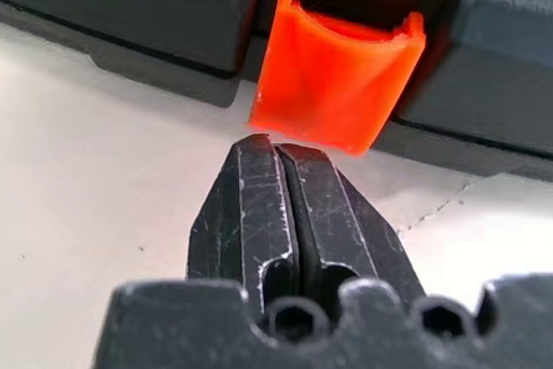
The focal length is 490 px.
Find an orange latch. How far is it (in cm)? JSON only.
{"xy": [335, 81], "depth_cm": 9.1}
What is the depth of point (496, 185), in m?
0.134
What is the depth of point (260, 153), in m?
0.085
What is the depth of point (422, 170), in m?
0.134
